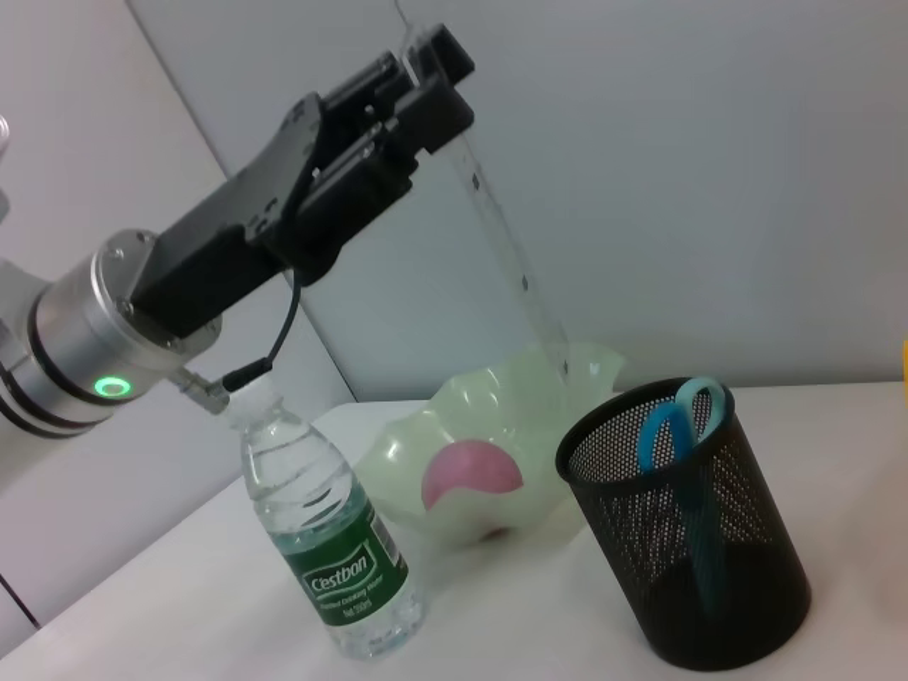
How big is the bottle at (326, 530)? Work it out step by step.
Real size ≈ 17.7 cm
Edge pixels: (242, 389), (396, 646)
Size in the image = sqrt((396 - 242)^2 + (646 - 389)^2) = 300 px
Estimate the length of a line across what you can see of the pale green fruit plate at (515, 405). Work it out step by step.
Real size ≈ 19.1 cm
Edge pixels: (396, 523), (622, 358)
Size in the image = sqrt((622 - 396)^2 + (523 - 358)^2) = 280 px
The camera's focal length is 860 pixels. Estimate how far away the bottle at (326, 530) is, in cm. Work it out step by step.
Depth = focal length * real size / size in the image = 860 * 17.7 / 300 = 50.7 cm
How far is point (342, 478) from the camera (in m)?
0.494
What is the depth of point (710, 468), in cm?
34.9
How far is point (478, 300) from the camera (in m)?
0.759
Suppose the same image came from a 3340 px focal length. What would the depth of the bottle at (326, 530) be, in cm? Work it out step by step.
Depth = focal length * real size / size in the image = 3340 * 17.7 / 300 = 197.1 cm
